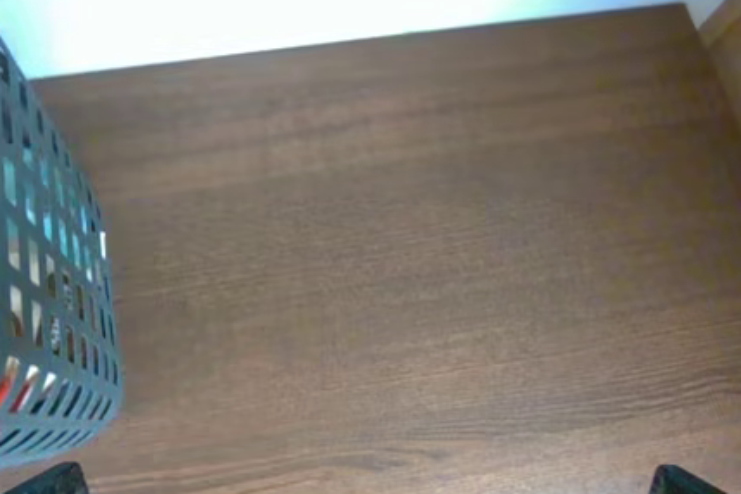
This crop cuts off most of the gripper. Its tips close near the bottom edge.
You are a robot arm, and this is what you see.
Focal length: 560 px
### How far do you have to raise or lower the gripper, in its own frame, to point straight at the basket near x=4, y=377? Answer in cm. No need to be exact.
Down by 7 cm.

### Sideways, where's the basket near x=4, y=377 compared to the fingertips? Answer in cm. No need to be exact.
Left by 16 cm.

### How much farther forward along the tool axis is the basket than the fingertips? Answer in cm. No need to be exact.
13 cm.

